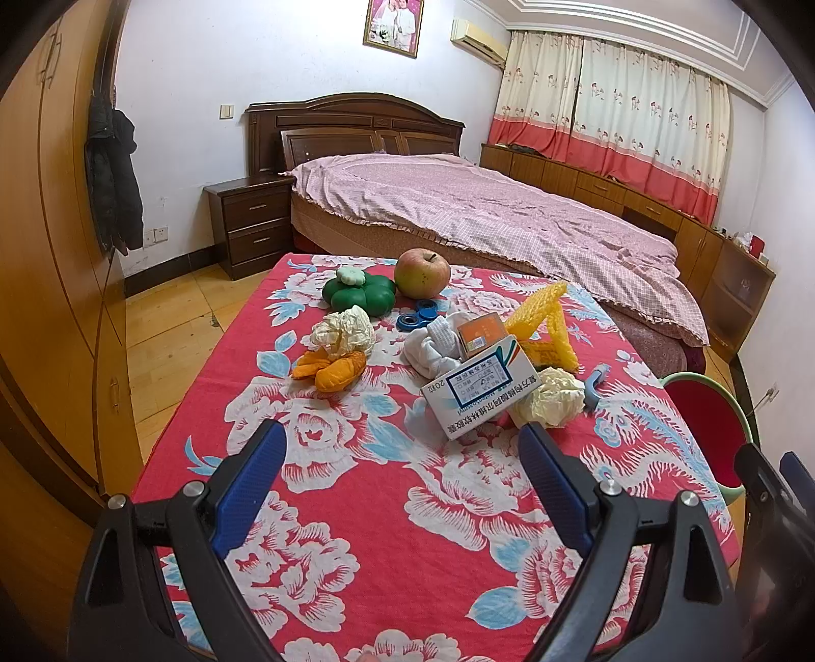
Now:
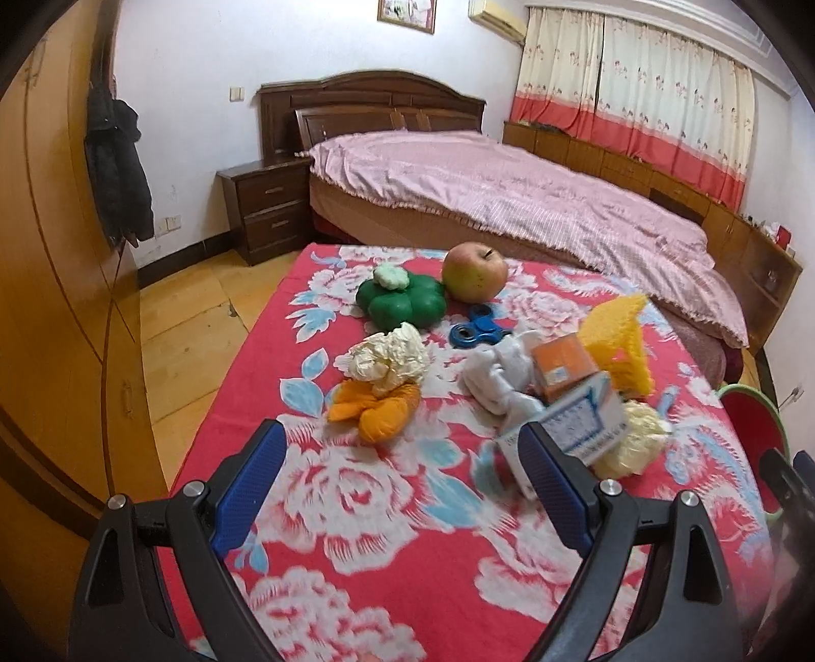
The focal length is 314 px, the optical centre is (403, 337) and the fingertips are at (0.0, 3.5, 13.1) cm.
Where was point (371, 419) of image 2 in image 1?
[324, 373]
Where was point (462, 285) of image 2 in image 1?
[409, 282]
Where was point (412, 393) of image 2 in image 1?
[358, 357]
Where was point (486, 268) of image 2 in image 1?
[430, 268]
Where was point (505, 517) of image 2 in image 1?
[433, 456]
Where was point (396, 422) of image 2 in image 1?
[343, 375]
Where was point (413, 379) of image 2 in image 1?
[360, 348]
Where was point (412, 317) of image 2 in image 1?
[366, 307]
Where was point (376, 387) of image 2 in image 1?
[331, 353]
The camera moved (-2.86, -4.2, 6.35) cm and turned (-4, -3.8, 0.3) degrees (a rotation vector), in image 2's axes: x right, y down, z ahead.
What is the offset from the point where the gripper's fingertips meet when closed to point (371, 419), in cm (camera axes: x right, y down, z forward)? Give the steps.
Same point in image 1: (324, 373)
Lens distortion: small
Without the rotation = (324, 373) rotated by (4, 3.8, -0.3) degrees = (346, 351)
Shift in y = 351 − 419 = -68 px
Pixels from centre = 351 − 337 = 14 px
Depth = (focal length × move down − pixels from centre × move ahead) / shift = (314 × (-4.2) − 14 × 6.35) / (-68) = (-1318.8 − 88.9) / (-68) = -1407.7 / (-68) = 20.7 cm
Right of the camera ≈ -2.2 cm
Down from the camera ≈ 5.6 cm
Offset = (right, down, depth) − fingertips = (-2.2, 5.6, 20.7) − (0.0, 3.5, 13.1) = (-2.2, 2.1, 7.6) cm
Would closing now pinch that exact spot? no
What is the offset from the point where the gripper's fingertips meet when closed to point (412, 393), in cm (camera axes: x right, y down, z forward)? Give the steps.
Same point in image 1: (358, 357)
Lens distortion: small
Without the rotation = (358, 357) rotated by (4, 3.8, -0.3) degrees = (379, 335)
Shift in y = 335 − 393 = -58 px
Pixels from centre = 335 − 337 = -2 px
Depth = (focal length × move down − pixels from centre × move ahead) / shift = (314 × (-4.2) − (-2) × 6.35) / (-58) = (-1318.8 − (-12.7)) / (-58) = -1306.1 / (-58) = 22.5 cm
Right of the camera = (x − centre x) × depth / focal length = (412 − 403) × 22.5 / 314 = 0.6 cm
Down from the camera = (y − centre y) × depth / focal length = (393 − 337) × 22.5 / 314 = 4.0 cm
Offset = (right, down, depth) − fingertips = (0.6, 4.0, 22.5) − (0.0, 3.5, 13.1) = (0.6, 0.5, 9.4) cm
Would closing now pinch that exact spot? no
